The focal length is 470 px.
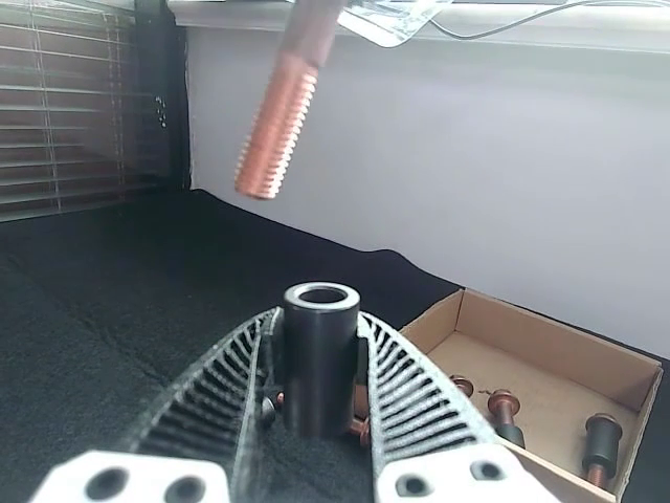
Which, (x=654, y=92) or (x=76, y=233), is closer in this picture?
(x=654, y=92)

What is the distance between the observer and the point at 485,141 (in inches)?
18.11

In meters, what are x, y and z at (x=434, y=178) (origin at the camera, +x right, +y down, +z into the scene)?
(0.093, -0.078, 0.502)

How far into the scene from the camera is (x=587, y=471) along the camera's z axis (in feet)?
0.916

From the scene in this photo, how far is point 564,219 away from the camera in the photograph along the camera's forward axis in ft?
1.423

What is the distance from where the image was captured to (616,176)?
400 mm

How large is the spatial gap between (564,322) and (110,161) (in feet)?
2.020

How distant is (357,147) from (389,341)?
460 mm

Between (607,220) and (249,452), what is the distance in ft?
1.353

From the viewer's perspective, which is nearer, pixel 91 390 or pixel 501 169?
pixel 91 390

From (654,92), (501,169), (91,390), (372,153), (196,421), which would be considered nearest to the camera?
(196,421)

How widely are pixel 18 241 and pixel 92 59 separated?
262mm

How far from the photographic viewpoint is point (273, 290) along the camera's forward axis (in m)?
0.470

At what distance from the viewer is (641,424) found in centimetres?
28.3

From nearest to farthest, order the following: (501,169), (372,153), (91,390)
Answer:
(91,390), (501,169), (372,153)

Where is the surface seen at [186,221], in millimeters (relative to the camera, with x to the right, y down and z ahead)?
(-212, -40, 624)

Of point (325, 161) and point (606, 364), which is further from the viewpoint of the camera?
point (325, 161)

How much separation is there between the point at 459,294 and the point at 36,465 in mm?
314

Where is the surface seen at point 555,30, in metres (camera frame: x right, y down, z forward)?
(0.174, -0.184, 0.396)

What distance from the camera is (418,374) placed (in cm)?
10.3

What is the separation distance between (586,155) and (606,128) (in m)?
0.026

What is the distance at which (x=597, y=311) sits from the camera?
438mm

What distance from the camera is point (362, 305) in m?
0.457
